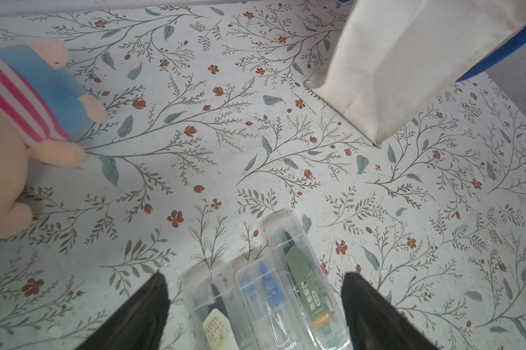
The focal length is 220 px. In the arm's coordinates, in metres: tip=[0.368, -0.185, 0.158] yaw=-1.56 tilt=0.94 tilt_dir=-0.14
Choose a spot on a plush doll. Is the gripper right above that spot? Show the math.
Plush doll: pixel (27, 107)
Going straight down, the gripper lands at: (233, 279)
Error right in the image: about -0.188 m
Error up in the image: about 0.124 m
Image right, in the arm's axes = (cos(yaw), sin(yaw)) = (cos(-1.56), sin(-1.56)) = (0.011, -1.000)
Image up, in the arm's axes = (-sin(yaw), cos(yaw)) = (1.000, 0.011)
Move = error right * image right + error up * image up = -0.188 * (0.011, -1.000) + 0.124 * (1.000, 0.011) = (0.122, 0.189) m
New position = tip + move = (0.368, -0.185) + (0.122, 0.189) = (0.490, 0.004) m
Distance to move = sqrt(0.122^2 + 0.189^2) = 0.225 m
Lined up (within 0.02 m)? 0.225 >= 0.02, so no
